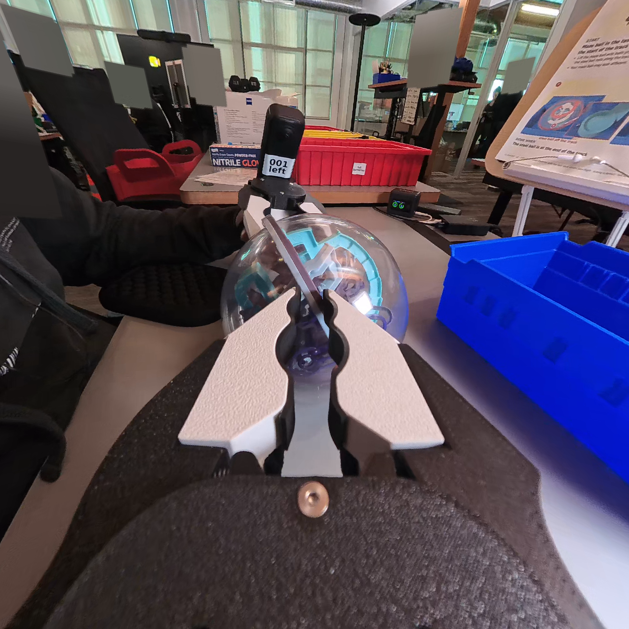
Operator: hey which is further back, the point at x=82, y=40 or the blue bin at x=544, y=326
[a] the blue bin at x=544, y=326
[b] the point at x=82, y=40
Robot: b
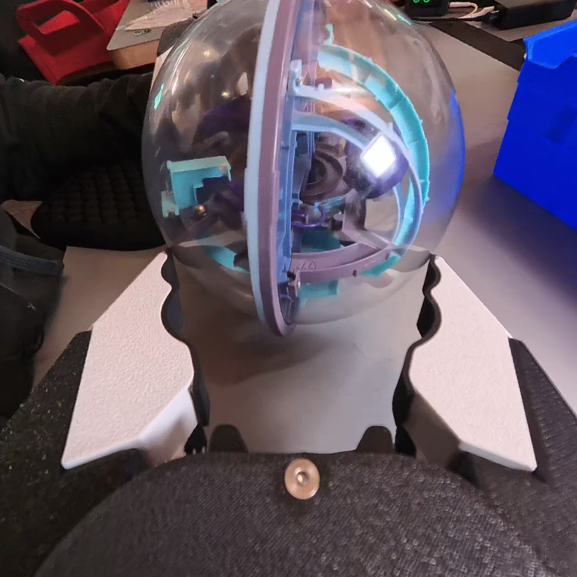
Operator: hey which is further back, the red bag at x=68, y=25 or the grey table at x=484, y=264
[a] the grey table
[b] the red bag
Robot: b
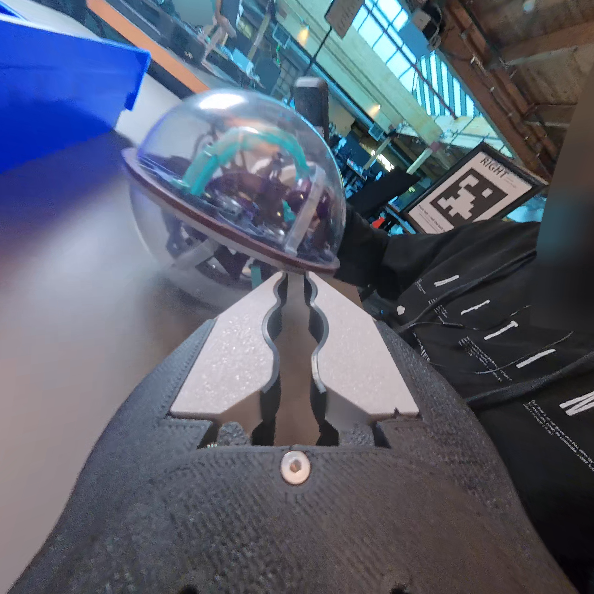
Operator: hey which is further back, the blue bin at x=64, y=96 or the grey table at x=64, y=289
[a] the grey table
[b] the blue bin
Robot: b
